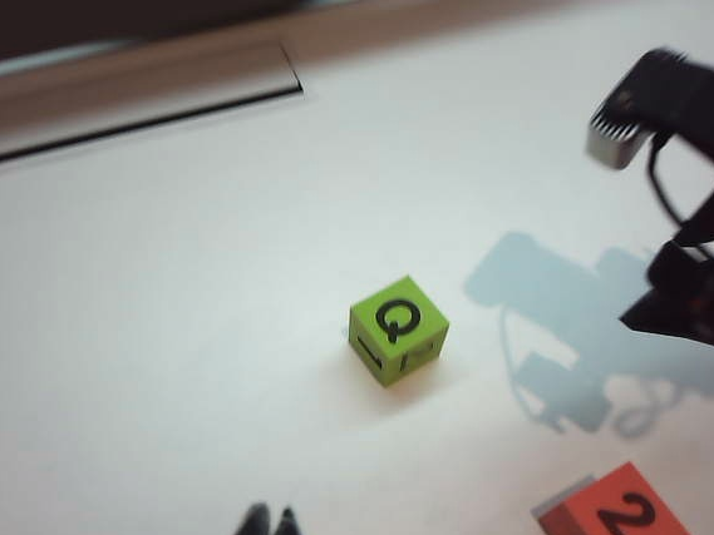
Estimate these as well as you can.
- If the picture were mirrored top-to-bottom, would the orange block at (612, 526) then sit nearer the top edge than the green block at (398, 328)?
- Yes
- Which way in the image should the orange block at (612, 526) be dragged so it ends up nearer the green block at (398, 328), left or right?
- Left
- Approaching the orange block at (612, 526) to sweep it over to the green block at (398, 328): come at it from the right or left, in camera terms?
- Right
